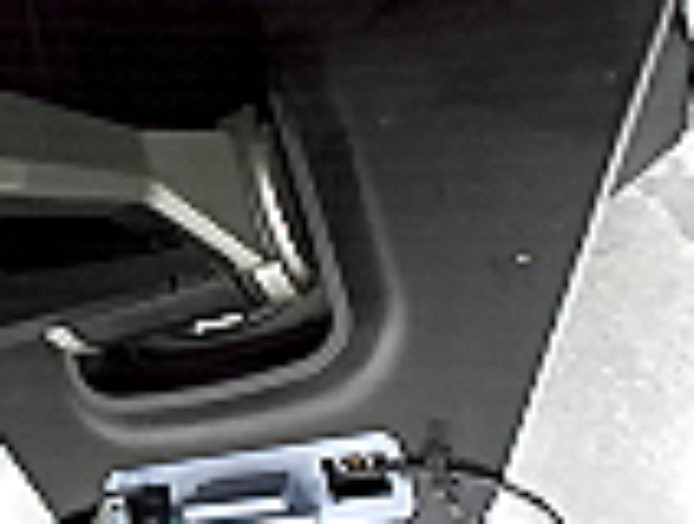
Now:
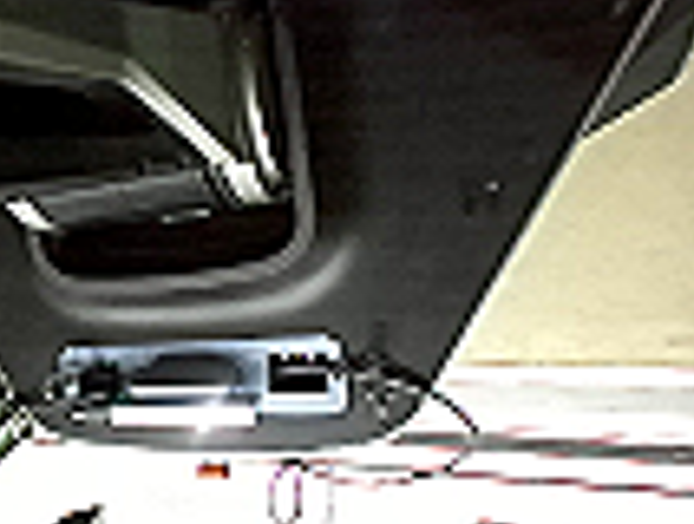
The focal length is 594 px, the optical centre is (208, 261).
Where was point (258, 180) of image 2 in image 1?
[286, 278]
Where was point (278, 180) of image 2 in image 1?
[307, 276]
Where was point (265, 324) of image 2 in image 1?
[315, 427]
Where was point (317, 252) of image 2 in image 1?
[358, 345]
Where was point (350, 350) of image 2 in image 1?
[409, 446]
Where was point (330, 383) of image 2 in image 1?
[394, 484]
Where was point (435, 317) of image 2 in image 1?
[492, 401]
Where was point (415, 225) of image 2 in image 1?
[452, 305]
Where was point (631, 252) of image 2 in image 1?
[685, 319]
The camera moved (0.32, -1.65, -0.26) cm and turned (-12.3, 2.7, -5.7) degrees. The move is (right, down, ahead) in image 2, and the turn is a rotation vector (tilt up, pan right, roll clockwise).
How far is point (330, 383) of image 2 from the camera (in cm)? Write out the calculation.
Same point in image 1: (394, 484)
Lens distortion: small
Corrected for the turn = (394, 484) rotated by (12.3, -2.7, 5.7) degrees = (339, 360)
Parallax in y = 360 - 383 = -23 px
Pixels from centre = 360 - 261 = 99 px
Depth = (focal length × move down - pixels from centre × move ahead) / parallax = (594 × (-1.65) - 99 × (-0.26)) / (-23) = (-980.1 - (-25.74)) / (-23) = -954.36 / (-23) = 41.5 cm
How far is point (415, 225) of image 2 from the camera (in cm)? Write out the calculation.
Same point in image 1: (452, 305)
Lens distortion: small
Corrected for the turn = (452, 305) rotated by (12.3, -2.7, 5.7) degrees = (421, 200)
Parallax in y = 200 - 225 = -25 px
Pixels from centre = 200 - 261 = -61 px
Depth = (focal length × move down - pixels from centre × move ahead) / parallax = (594 × (-1.65) - (-61) × (-0.26)) / (-25) = (-980.1 - 15.86) / (-25) = -995.96 / (-25) = 39.8 cm
